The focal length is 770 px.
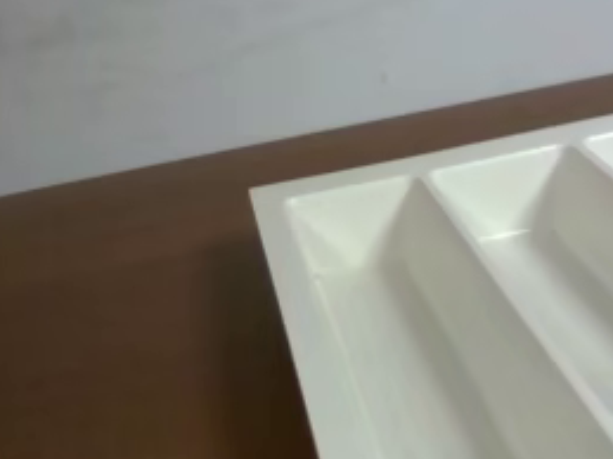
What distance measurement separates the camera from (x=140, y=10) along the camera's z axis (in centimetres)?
55.8

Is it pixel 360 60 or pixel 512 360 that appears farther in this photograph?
pixel 360 60

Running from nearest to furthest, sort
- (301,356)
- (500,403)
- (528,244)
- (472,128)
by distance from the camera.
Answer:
1. (301,356)
2. (500,403)
3. (528,244)
4. (472,128)

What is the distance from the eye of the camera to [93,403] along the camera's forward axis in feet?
1.20

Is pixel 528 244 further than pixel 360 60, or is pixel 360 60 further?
pixel 360 60

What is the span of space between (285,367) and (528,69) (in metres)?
0.36

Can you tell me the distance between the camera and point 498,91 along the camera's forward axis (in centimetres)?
63.4

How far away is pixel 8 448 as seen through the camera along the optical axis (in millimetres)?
346

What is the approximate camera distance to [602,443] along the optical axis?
0.841ft

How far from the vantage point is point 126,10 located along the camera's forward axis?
55.6cm

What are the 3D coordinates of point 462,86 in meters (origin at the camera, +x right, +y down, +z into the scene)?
(0.117, -0.110, 0.627)

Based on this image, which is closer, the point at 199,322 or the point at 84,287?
the point at 199,322

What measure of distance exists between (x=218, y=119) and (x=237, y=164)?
43mm

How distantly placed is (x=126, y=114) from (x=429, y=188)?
0.28 metres

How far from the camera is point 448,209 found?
0.39 meters

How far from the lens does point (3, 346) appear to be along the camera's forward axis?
41.8cm

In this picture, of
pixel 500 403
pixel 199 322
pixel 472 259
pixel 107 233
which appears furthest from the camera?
pixel 107 233

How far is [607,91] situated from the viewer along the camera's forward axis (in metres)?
0.61

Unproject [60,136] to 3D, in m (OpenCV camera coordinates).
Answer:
(-0.195, -0.074, 0.589)

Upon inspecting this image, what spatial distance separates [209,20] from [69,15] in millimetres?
103

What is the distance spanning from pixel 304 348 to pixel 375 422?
0.181ft

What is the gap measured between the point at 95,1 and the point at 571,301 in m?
0.38

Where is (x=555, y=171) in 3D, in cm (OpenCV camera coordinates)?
(12.9, -3.0, 43.7)
